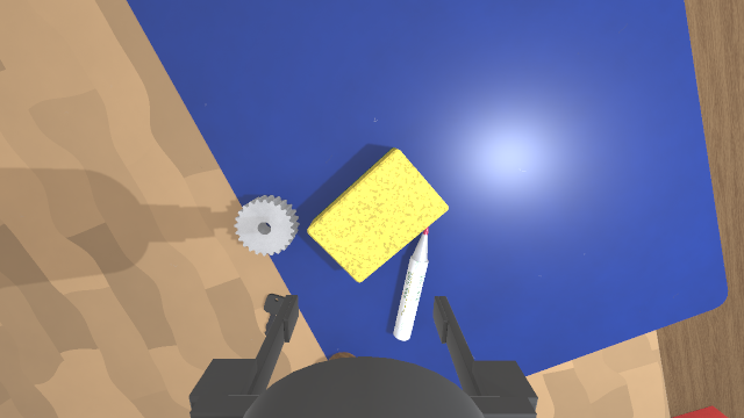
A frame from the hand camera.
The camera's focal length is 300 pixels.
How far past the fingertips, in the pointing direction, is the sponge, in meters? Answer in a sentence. In the gripper's forward direction, the gap from the tips to the sponge measures 0.131 m.
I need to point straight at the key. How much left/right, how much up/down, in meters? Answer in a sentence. The gripper is lined up with the key once it moves 0.103 m to the left and 0.110 m down.
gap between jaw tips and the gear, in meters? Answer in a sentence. The Euclidean distance from the gripper fingertips to the gear is 0.179 m.
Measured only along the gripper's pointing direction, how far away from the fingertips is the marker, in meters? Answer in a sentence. Measured along the approach axis, the fingertips are short of the marker by 0.147 m.
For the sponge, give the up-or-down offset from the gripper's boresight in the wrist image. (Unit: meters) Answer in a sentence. In the tool frame, the up-or-down offset from the tool line to the sponge is 0.004 m up.
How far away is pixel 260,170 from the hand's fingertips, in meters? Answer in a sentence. The distance from the fingertips to pixel 260,170 is 0.201 m.
